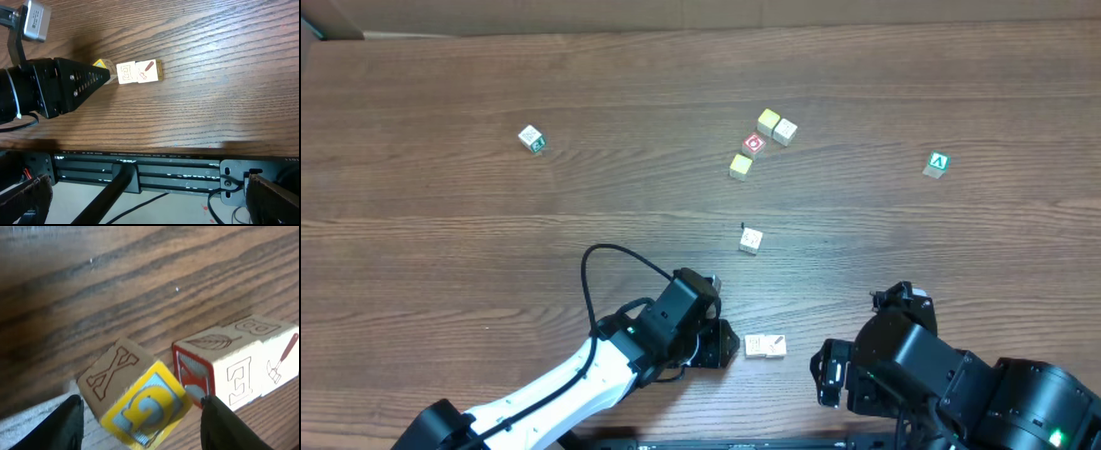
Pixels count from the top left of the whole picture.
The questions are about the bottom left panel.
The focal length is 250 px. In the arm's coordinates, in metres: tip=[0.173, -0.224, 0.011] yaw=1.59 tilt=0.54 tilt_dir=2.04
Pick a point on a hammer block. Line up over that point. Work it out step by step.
Hammer block: pixel (277, 358)
Spot straight below the gripper: (136, 408)
Offset right in the image ≈ 0.075 m
Offset up in the image ≈ 0.010 m
Image right, in the arm's axes = (cos(yaw), sin(yaw)) = (cos(1.59), sin(1.59)) = (-0.019, 1.000)
Image up, in the arm's axes = (-sin(yaw), cos(yaw)) = (-1.000, -0.019)
Move = offset right × image right + offset up × image up = 0.075 × (-0.019, 1.000) + 0.010 × (-1.000, -0.019) = (-0.011, 0.075) m
New position = tip + move = (0.173, -0.224) + (-0.011, 0.075) = (0.162, -0.149) m
Distance to move = √((-0.011)² + 0.075²) = 0.076 m
Lined up before moving (within 0.02 m)? 0.076 ≥ 0.02, so no
